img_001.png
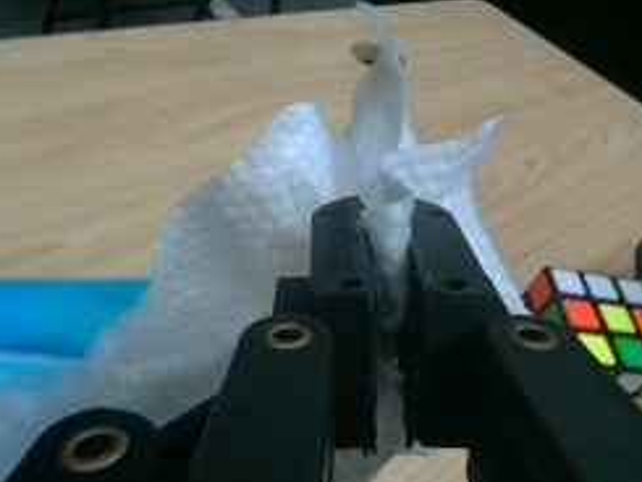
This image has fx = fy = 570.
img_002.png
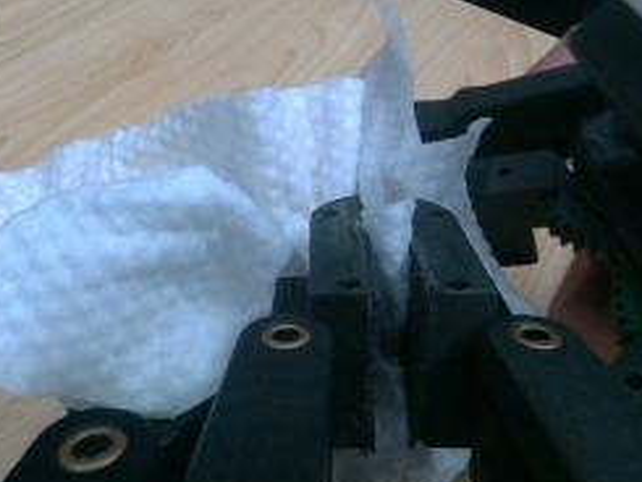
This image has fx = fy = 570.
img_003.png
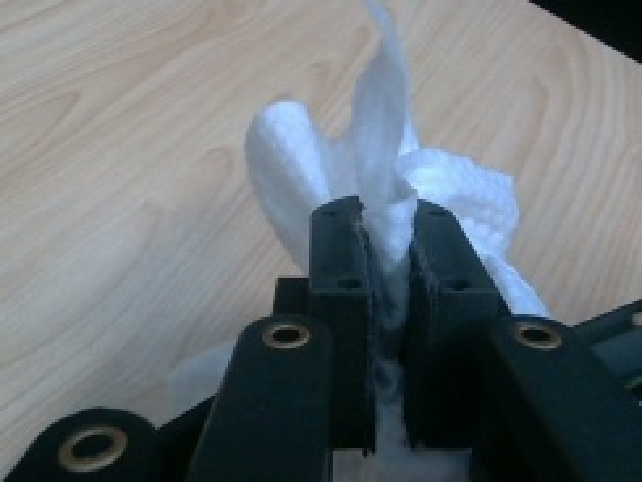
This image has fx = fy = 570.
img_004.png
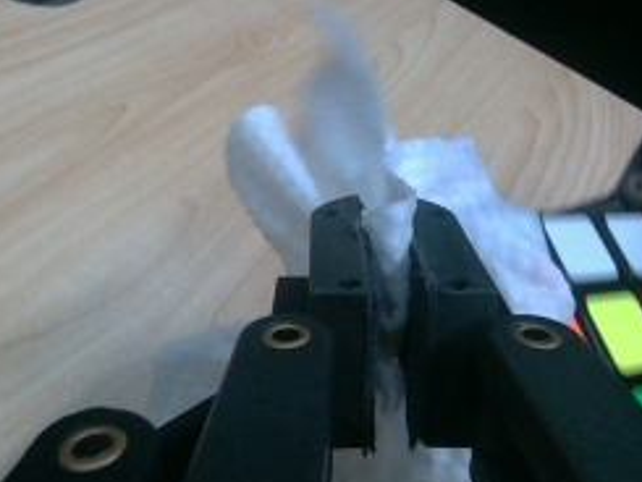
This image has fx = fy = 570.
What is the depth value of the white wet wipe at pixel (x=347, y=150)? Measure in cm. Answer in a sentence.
The white wet wipe at pixel (x=347, y=150) sits 11 centimeters from the camera.
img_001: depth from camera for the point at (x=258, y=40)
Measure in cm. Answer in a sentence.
Along the camera's viewing axis, the point at (x=258, y=40) is 48 centimeters out.
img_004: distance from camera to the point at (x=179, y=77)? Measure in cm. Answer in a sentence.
The estimated depth of the point at (x=179, y=77) from the camera is 29 centimeters.
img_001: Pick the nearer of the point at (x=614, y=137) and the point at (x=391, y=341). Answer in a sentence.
Of the point at (x=614, y=137) and the point at (x=391, y=341), the camera is closer to the point at (x=391, y=341).
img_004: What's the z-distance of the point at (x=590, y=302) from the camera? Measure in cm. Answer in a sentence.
The distance between the lens and the point at (x=590, y=302) is 13 centimeters.
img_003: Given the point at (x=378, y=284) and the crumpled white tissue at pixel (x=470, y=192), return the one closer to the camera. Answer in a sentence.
Out of the point at (x=378, y=284) and the crumpled white tissue at pixel (x=470, y=192), closest to the camera is the point at (x=378, y=284).
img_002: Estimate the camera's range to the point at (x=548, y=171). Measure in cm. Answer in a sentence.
Judging by eye, the point at (x=548, y=171) is 12 centimeters from the camera.
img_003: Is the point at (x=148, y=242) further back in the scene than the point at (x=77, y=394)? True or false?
true
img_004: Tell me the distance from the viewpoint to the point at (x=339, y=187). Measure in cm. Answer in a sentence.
From the lens, the point at (x=339, y=187) is about 11 centimeters away.
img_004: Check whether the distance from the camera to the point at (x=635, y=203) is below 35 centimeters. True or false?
true
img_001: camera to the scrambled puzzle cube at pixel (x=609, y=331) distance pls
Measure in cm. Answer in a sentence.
The scrambled puzzle cube at pixel (x=609, y=331) has a depth from the camera of 25 centimeters.
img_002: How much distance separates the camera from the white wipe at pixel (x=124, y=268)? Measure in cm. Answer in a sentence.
The white wipe at pixel (x=124, y=268) appears at a camera distance of 12 centimeters.
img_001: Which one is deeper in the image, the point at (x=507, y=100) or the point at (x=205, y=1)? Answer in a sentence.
Seen from the camera, of the point at (x=205, y=1) and the point at (x=507, y=100) the further one is the point at (x=205, y=1).
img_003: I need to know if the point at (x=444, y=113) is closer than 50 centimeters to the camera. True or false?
true
